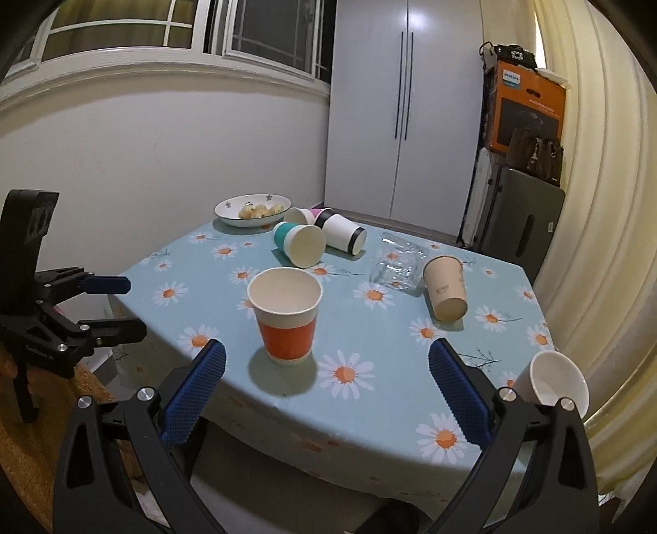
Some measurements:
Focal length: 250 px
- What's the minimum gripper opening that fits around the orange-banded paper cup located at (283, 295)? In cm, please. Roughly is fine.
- About 6 cm across.
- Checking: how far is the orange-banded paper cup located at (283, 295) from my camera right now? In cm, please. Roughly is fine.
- Its depth is about 27 cm.
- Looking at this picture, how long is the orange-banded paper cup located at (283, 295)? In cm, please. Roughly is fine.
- About 10 cm.
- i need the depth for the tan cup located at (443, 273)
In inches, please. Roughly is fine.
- 14 in from the camera.
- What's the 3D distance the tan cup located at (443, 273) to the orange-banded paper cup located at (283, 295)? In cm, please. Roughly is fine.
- It comes to 23 cm.
